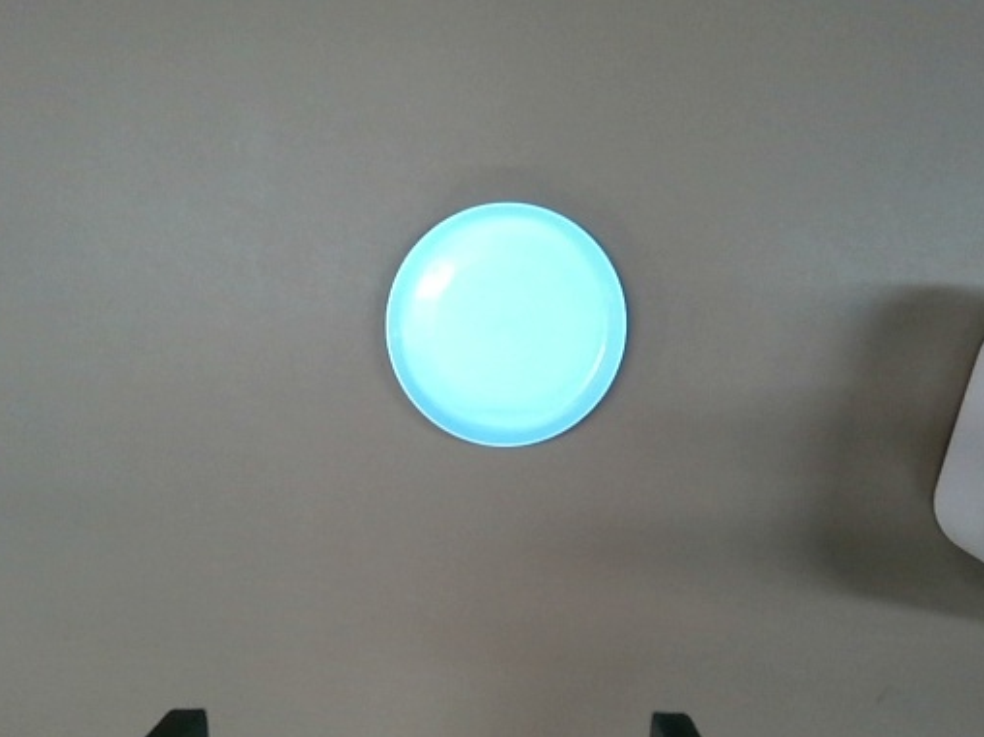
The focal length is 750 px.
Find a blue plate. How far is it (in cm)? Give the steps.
Pixel: (505, 298)
Edge pixels: (506, 204), (506, 445)
Apparent size = 445 - 204 = 241 px
Real size ~ 18.4 cm
Depth = focal length * real size / apparent size = 750 * 18.4 / 241 = 57.3 cm
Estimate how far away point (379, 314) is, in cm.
59.7
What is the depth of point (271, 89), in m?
0.569
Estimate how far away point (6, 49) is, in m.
0.572
